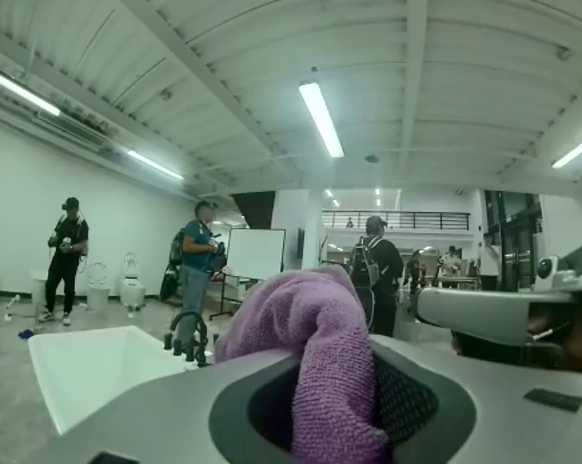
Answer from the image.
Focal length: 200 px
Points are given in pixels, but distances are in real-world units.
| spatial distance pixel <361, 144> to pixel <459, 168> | 1.75 m |
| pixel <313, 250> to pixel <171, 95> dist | 2.79 m |
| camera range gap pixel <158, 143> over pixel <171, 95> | 0.79 m |
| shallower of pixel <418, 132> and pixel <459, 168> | Pixel <418, 132> |
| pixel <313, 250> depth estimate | 3.18 m |
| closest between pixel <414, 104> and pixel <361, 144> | Pixel <414, 104> |
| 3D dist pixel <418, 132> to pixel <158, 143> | 3.60 m |
